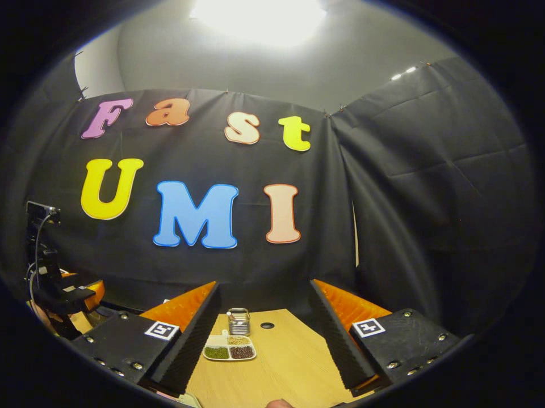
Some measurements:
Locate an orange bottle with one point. I can't find the orange bottle in this picture.
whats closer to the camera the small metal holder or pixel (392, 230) Measured from the camera, the closer of the small metal holder and pixel (392, 230) is the small metal holder.
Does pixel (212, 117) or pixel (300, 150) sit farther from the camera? Of pixel (212, 117) and pixel (300, 150), the more remote from the camera is pixel (300, 150).
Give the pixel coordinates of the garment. No garment in view, so I can't say.
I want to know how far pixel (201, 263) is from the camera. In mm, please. Measured from the camera, pixel (201, 263) is 648 millimetres away.
